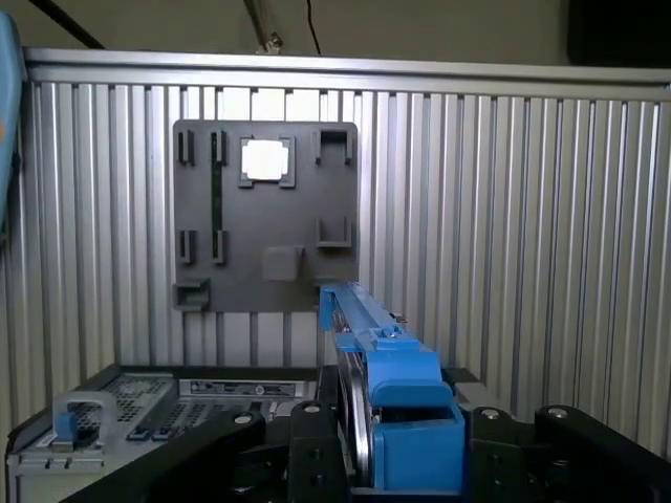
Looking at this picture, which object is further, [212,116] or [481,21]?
[481,21]

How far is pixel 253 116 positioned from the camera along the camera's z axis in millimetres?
469

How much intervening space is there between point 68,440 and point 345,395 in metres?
0.310

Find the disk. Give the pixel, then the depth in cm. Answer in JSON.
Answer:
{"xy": [380, 362], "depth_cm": 11.2}

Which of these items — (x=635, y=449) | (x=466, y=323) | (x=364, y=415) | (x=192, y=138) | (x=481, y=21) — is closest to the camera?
(x=635, y=449)

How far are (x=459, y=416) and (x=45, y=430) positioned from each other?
14.79 inches

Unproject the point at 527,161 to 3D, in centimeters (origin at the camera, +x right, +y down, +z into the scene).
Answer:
(22.7, -11.0, 48.7)

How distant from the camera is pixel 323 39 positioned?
1.270m

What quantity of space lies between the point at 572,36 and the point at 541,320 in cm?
121.7

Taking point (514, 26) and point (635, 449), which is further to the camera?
point (514, 26)

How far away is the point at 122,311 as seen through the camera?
47.6 centimetres

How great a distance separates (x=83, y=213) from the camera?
18.38 inches

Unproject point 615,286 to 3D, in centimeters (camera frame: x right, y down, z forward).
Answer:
(34.5, 4.1, 50.3)

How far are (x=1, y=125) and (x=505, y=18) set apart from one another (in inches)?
54.79

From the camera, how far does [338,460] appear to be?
3.20 inches

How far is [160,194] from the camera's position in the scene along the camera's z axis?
0.469 meters

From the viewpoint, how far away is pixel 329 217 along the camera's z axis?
472 mm

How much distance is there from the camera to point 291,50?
126.8cm
